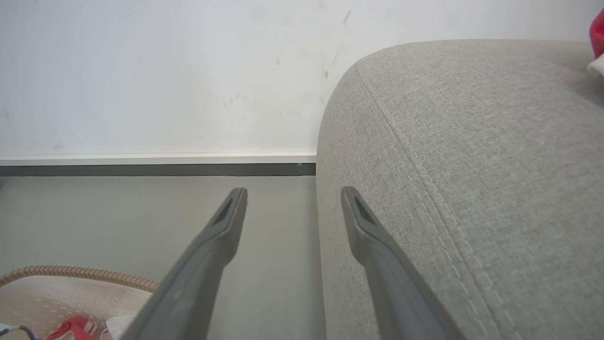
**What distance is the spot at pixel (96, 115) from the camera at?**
51.7 cm.

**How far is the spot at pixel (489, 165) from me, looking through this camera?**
10.7 cm.

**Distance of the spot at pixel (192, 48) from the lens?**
41.6 cm.

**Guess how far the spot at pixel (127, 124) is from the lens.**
53.1 cm.

